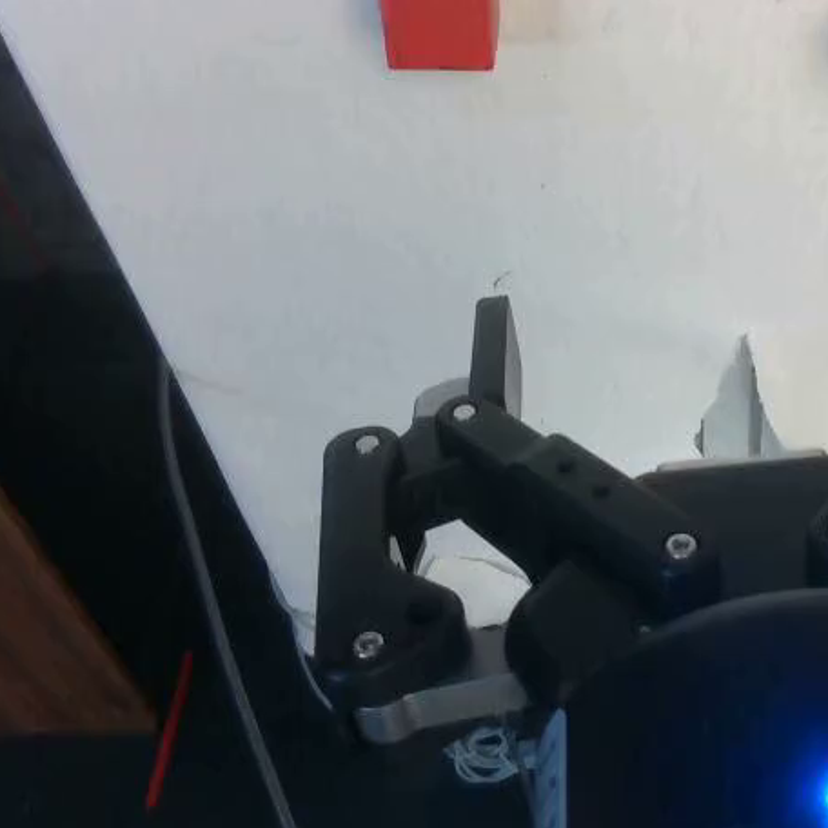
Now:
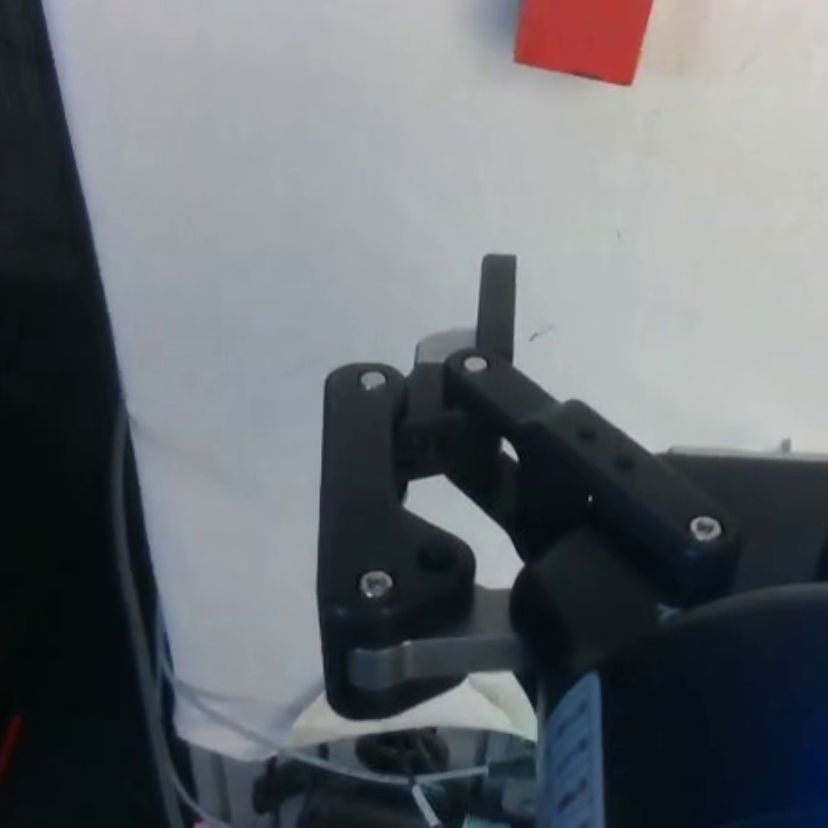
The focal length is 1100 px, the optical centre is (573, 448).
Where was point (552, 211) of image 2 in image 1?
[481, 176]
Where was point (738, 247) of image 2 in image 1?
[652, 178]
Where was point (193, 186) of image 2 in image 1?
[184, 209]
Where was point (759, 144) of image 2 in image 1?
[643, 86]
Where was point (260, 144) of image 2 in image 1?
[226, 165]
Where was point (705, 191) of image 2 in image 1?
[607, 135]
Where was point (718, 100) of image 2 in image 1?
[594, 56]
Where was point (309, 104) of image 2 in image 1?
[255, 126]
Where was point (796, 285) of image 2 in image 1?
[714, 202]
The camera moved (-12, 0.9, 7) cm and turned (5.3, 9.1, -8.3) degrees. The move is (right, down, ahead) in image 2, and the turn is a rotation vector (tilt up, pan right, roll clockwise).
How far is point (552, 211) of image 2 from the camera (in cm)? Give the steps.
In image 1: (481, 176)
Lens distortion: small
Without the rotation = (481, 176) rotated by (-5.3, -9.1, 8.3) degrees = (339, 254)
Shift in x = 339 - 552 = -213 px
Pixels from centre = 339 - 573 = -234 px
Depth = (focal length * move right - pixels from centre * move ahead) / shift = (1100 * (-12) - (-234) * 7) / (-213) = (-13200 - (-1638)) / (-213) = -11562 / (-213) = 54.3 cm
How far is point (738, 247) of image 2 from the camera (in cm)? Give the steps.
In image 1: (652, 178)
Lens distortion: small
Without the rotation = (652, 178) rotated by (-5.3, -9.1, 8.3) degrees = (508, 285)
Shift in x = 508 - 738 = -230 px
Pixels from centre = 508 - 573 = -65 px
Depth = (focal length * move right - pixels from centre * move ahead) / shift = (1100 * (-12) - (-65) * 7) / (-230) = (-13200 - (-455)) / (-230) = -12745 / (-230) = 55.4 cm
